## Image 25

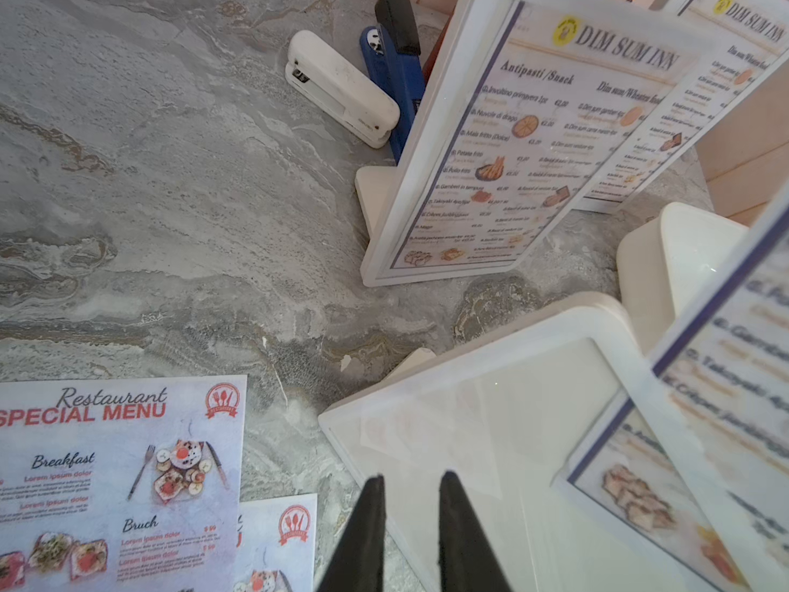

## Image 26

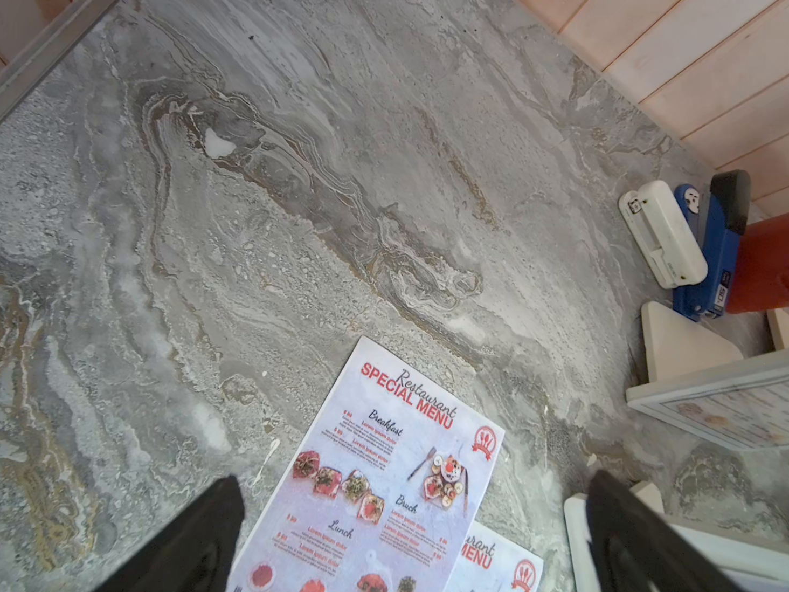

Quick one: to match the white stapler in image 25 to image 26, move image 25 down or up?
Down.
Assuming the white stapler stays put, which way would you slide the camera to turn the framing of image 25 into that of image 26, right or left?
Left.
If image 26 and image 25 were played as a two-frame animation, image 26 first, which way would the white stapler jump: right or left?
Left.
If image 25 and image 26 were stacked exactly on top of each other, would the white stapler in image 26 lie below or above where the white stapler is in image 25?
Below.
